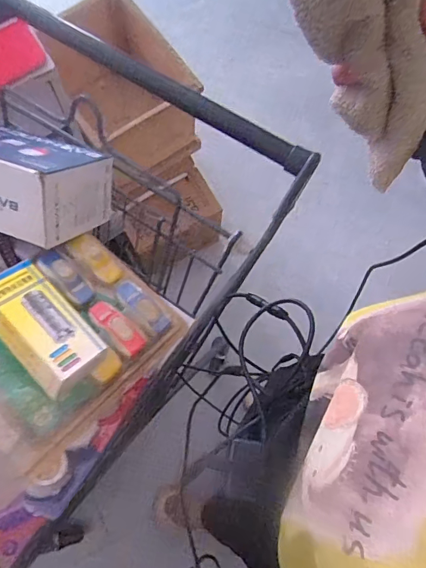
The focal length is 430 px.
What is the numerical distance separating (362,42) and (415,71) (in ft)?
0.154

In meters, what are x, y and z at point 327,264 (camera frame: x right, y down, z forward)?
(0.386, -0.062, 1.503)

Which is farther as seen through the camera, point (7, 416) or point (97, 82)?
point (97, 82)

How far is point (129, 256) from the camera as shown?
61.3cm

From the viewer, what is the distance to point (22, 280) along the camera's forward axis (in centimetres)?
39.6

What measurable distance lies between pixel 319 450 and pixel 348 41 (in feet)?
0.928

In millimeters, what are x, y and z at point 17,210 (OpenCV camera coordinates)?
(-211, -78, 450)

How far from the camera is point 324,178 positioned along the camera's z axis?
1615mm

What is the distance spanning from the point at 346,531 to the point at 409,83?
0.299 metres

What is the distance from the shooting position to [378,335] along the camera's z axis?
11.87 inches

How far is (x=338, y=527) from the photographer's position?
239mm

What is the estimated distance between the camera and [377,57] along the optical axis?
0.313 metres

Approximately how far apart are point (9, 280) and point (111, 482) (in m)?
1.063

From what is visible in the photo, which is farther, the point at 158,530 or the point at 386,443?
the point at 158,530

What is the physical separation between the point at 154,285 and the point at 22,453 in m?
0.312

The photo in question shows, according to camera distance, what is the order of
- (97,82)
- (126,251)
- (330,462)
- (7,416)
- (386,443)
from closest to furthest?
1. (386,443)
2. (330,462)
3. (7,416)
4. (126,251)
5. (97,82)

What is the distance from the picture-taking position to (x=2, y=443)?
419 millimetres

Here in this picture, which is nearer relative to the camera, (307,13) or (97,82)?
(307,13)

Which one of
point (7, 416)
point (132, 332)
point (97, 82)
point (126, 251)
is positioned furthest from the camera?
point (97, 82)

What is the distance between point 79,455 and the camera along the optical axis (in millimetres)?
469

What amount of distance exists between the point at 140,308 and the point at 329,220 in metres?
1.200

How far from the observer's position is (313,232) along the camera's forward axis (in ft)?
5.091

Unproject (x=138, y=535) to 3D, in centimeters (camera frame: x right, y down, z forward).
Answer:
(-22.5, 74.7, 124.0)
